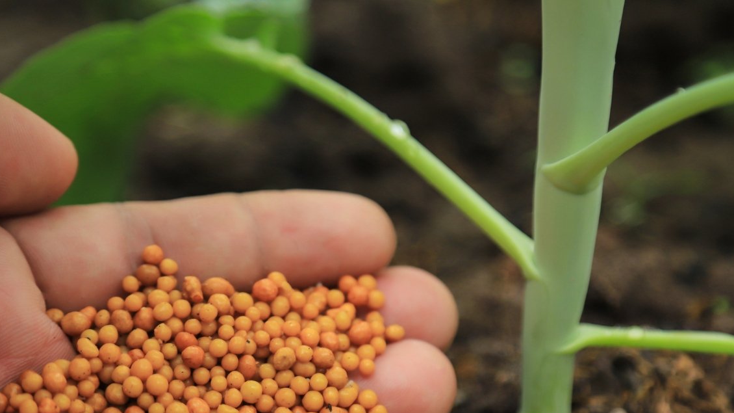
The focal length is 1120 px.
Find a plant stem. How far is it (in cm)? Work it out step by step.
Pixel: (390, 140)
Edges: (221, 36), (536, 268)
Span in the image = √((536 − 221)² + (268 − 36)²) = 391 px
True span ≈ 8.0 cm
Depth = focal length × true span ÷ span in the image = 1120 × 8.0 ÷ 391 = 22.9 cm
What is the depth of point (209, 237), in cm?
24.4
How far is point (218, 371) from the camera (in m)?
0.230
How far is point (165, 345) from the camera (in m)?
0.231
